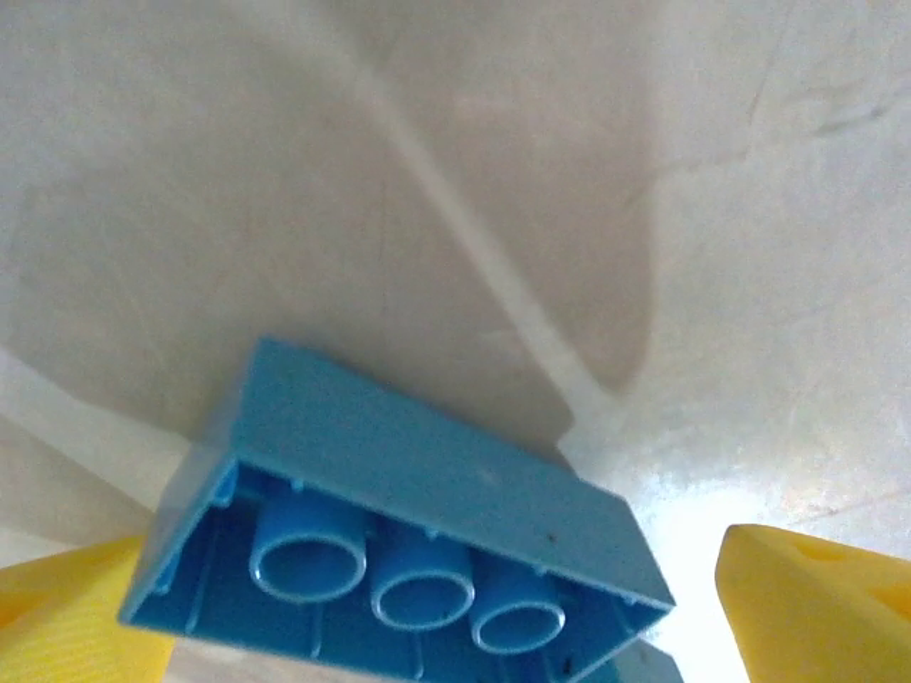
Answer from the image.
(1) What move in the gripper's own frame would carry the fingertips to the blue lego at (413, 498) (cm)? Reply in plain English.
Solution: 0.5 cm to the left, 2.7 cm up and 1.7 cm back, gripper frame.
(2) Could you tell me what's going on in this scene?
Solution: A blue toy brick lies tipped over with its hollow underside showing, and part of another blue piece peeks out beside it. Yellow gripper fingers come in from both lower sides. The surface is pale and scuffed, with shadows and a bright patch of reflected light.
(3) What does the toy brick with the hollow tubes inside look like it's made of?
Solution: It looks like it's made of hard, molded plastic.
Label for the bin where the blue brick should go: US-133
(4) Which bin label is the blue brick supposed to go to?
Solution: US-133
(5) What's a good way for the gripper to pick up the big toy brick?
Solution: Squeeze it gently by opposite outer walls.
